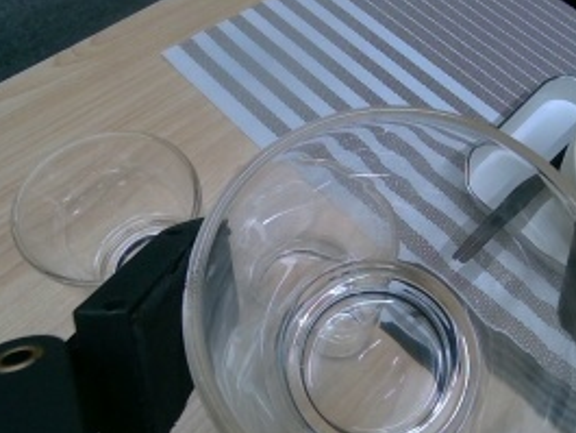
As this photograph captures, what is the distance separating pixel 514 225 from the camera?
84 mm

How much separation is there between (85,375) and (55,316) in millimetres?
222

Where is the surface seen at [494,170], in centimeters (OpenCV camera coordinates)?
(3.8, -0.8, 8.2)

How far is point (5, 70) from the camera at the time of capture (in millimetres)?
1189

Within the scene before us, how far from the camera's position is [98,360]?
0.233ft

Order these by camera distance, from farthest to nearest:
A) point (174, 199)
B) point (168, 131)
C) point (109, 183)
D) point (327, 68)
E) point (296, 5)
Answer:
point (296, 5) → point (327, 68) → point (168, 131) → point (174, 199) → point (109, 183)

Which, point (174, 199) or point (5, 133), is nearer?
point (174, 199)

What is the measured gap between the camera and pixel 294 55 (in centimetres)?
35.7

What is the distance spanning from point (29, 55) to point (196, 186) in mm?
1215

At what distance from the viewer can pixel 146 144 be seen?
0.223 metres

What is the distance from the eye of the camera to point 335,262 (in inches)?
4.75

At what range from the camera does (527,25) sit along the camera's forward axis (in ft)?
1.229

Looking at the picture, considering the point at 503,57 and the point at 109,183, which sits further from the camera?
the point at 503,57

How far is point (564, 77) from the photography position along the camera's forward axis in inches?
12.72

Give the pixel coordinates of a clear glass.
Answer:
(401,305)

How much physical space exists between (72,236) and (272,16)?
0.233m

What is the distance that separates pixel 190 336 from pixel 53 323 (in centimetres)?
22.4

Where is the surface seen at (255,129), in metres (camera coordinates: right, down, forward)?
(-0.021, -0.059, 0.325)
